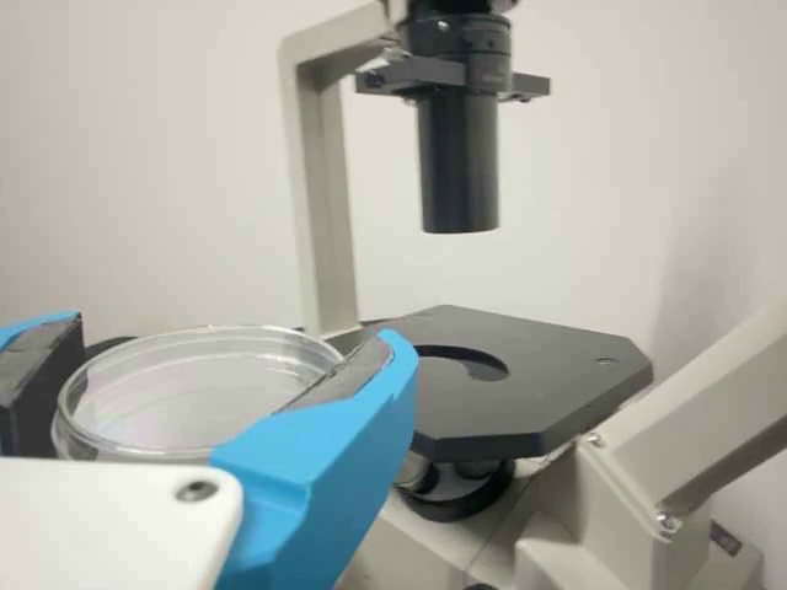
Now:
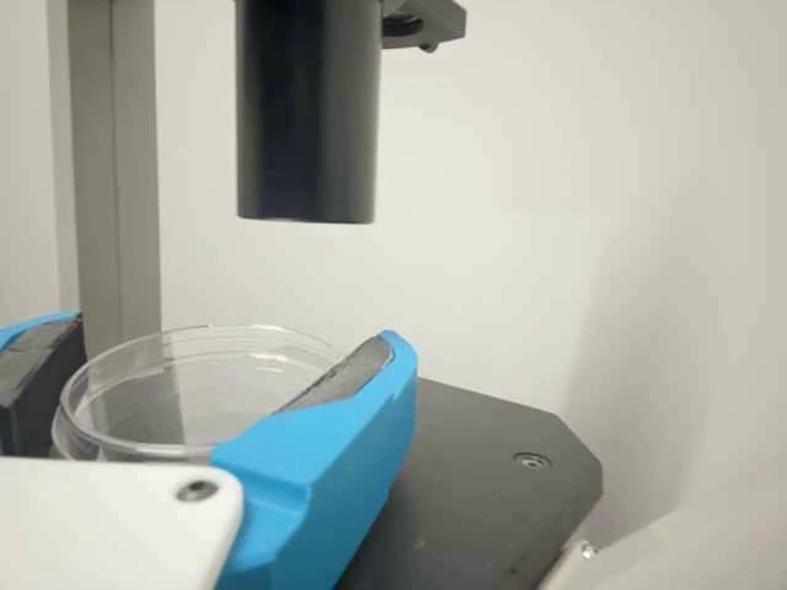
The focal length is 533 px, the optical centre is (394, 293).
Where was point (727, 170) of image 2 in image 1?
[750, 206]
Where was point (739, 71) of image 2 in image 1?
[750, 136]
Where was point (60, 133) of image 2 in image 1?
[300, 229]
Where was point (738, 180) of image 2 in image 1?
[759, 213]
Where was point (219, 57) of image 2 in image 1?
[355, 150]
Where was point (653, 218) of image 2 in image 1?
[699, 245]
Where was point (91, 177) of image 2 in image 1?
[318, 253]
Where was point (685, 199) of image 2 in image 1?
[722, 230]
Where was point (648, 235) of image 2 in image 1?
[697, 258]
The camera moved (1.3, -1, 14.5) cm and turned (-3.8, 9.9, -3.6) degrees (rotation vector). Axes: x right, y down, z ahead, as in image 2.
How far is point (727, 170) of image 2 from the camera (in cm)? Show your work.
In image 1: (750, 206)
Lens distortion: small
With the camera's turn undone = (750, 206) rotated by (3.8, -9.9, 3.6) degrees = (638, 197)
Shift in x = 638 − 727 = -89 px
Pixels from centre = 638 − 394 = 244 px
Depth = (focal length × move right − pixels from centre × move ahead) / shift = (533 × 1.3 − 244 × 14.5) / (-89) = (692.9 − 3538) / (-89) = -2845.1 / (-89) = 32.0 cm
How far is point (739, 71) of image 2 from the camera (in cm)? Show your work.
In image 1: (750, 136)
Lens distortion: small
With the camera's turn undone = (750, 136) rotated by (3.8, -9.9, 3.6) degrees = (644, 132)
Shift in x = 644 − 739 = -95 px
Pixels from centre = 644 − 394 = 250 px
Depth = (focal length × move right − pixels from centre × move ahead) / shift = (533 × 1.3 − 250 × 14.5) / (-95) = (692.9 − 3625) / (-95) = -2932.1 / (-95) = 30.9 cm
